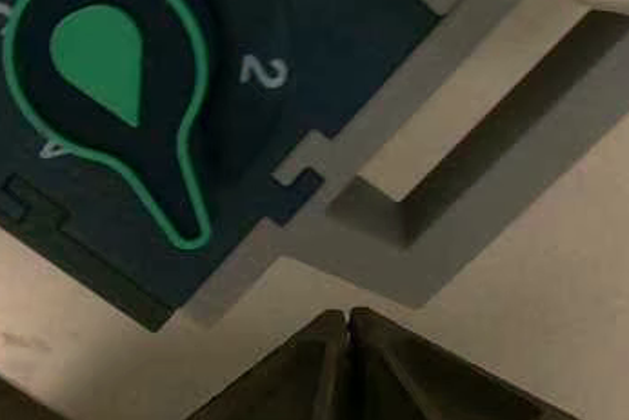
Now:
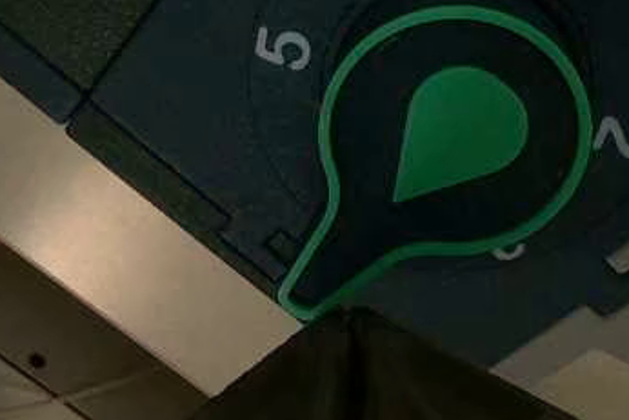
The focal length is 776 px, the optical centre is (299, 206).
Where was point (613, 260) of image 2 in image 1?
[278, 176]
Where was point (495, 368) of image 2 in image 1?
[208, 281]
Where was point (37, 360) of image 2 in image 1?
out of view
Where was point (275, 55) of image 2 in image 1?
out of view
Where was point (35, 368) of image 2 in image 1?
out of view
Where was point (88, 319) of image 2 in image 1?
out of view
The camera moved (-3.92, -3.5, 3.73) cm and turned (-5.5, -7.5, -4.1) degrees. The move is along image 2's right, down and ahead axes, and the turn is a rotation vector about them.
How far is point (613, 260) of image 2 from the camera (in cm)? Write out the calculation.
Same point in image 1: (278, 176)
Lens distortion: small
Corrected for the turn = (278, 176) rotated by (5.5, 7.5, 4.1) degrees = (385, 103)
Disparity in x = 385 - 613 = -228 px
Pixels from centre = 385 - 299 = 86 px
Depth = (focal length * move right - pixels from centre * move ahead) / disparity = (776 * (-3.92) - 86 * 3.73) / (-228) = (-3041.92 - 320.78) / (-228) = -3362.7 / (-228) = 14.7 cm
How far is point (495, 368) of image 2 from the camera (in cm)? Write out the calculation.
Same point in image 1: (208, 281)
Lens distortion: small
Corrected for the turn = (208, 281) rotated by (5.5, 7.5, 4.1) degrees = (308, 203)
Disparity in x = 308 - 495 = -187 px
Pixels from centre = 308 - 299 = 9 px
Depth = (focal length * move right - pixels from centre * move ahead) / disparity = (776 * (-3.92) - 9 * 3.73) / (-187) = (-3041.92 - 33.57) / (-187) = -3075.49 / (-187) = 16.4 cm
